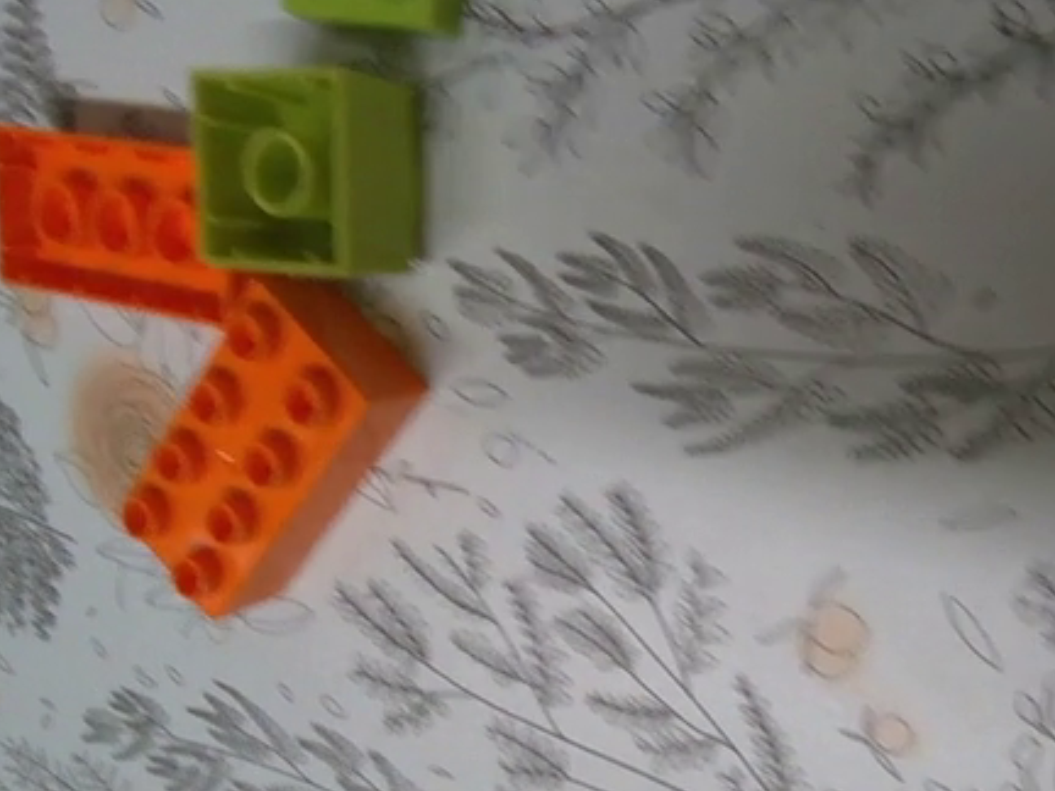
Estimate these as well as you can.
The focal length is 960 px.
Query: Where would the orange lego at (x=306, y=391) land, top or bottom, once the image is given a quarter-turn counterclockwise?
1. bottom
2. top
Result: 1
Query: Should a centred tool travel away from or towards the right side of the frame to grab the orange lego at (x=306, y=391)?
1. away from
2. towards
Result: 1
